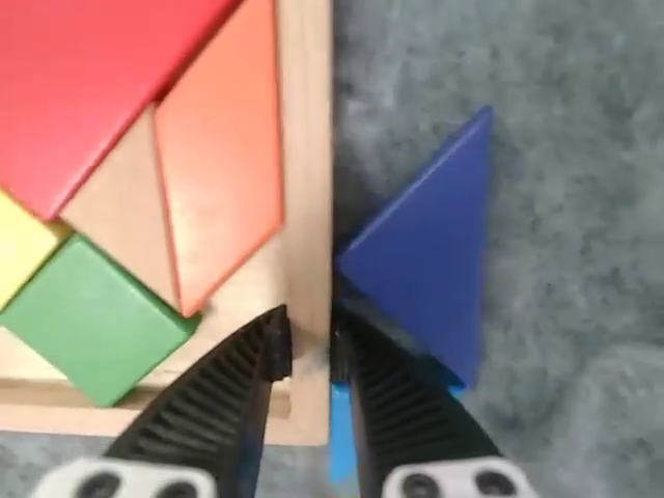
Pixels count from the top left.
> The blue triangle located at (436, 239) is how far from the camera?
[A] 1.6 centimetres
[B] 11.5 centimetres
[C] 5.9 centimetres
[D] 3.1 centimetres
[B] 11.5 centimetres
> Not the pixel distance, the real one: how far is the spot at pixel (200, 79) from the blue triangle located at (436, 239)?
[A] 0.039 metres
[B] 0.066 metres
[B] 0.066 metres
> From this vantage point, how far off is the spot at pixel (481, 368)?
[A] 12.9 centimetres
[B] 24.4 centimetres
[A] 12.9 centimetres
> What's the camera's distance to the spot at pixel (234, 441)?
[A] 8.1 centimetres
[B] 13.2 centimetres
[A] 8.1 centimetres
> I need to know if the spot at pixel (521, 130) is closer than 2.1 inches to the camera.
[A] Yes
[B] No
[B] No
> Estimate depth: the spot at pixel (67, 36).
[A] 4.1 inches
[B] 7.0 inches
[A] 4.1 inches
